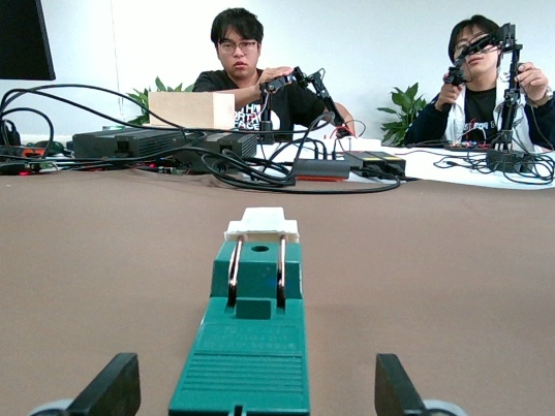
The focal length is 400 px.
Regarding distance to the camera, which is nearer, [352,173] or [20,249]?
[20,249]

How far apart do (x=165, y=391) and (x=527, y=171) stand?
0.859 m

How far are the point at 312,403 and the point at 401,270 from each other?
15.9cm

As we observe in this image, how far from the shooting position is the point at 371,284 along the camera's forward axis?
273 millimetres

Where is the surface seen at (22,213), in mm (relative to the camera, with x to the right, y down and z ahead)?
(-267, 6, 426)

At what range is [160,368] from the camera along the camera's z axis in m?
0.183

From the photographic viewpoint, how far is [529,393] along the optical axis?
167 mm

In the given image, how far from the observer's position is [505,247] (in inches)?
13.82

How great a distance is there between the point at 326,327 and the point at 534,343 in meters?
0.111

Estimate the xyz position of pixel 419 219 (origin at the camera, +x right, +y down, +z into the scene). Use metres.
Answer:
(0.155, 0.013, 0.432)

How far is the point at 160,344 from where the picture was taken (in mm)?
201

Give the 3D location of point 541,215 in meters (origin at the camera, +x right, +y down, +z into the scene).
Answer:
(0.312, 0.009, 0.460)

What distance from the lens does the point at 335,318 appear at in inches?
8.99

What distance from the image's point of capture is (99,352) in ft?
0.636

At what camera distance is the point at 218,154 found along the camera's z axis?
615 mm

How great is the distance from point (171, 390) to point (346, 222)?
0.927 ft

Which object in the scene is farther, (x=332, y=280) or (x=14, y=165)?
(x=14, y=165)

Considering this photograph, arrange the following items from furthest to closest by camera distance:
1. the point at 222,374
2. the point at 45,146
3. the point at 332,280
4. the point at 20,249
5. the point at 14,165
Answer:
1. the point at 45,146
2. the point at 14,165
3. the point at 20,249
4. the point at 332,280
5. the point at 222,374

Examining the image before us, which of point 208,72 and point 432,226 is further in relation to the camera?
point 208,72

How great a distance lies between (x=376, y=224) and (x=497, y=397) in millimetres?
255

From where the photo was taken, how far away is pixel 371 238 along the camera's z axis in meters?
0.367

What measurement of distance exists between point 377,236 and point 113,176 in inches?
17.40

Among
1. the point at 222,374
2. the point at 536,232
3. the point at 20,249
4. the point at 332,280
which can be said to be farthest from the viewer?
the point at 536,232
